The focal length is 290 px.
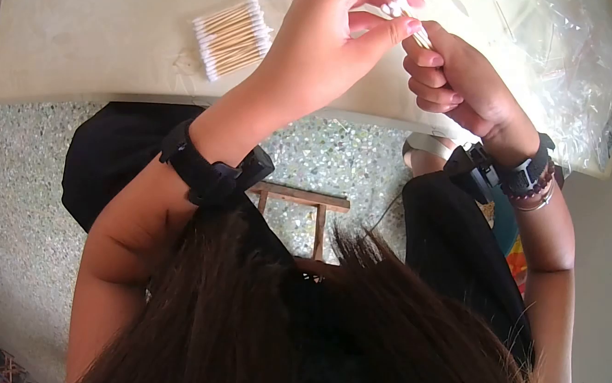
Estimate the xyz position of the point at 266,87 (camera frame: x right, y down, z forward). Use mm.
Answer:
(-21, -58, 151)

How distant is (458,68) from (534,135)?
0.303ft

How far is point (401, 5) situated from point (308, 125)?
56.3cm

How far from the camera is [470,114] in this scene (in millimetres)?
199

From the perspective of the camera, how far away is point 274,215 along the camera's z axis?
79.4cm

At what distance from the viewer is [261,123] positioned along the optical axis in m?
0.161

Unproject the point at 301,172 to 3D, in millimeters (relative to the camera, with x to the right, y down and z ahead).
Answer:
(-13, -51, 756)

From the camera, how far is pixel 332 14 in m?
0.129

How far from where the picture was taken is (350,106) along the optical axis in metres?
0.304

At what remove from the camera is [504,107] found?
6.65 inches

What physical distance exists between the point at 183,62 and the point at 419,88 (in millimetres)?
236

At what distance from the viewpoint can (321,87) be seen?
0.154 metres

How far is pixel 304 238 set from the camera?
2.707 feet

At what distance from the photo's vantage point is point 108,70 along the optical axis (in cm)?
25.1

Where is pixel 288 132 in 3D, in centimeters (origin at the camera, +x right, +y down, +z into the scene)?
(-4.4, -14.9, 71.2)

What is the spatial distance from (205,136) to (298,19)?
0.087m
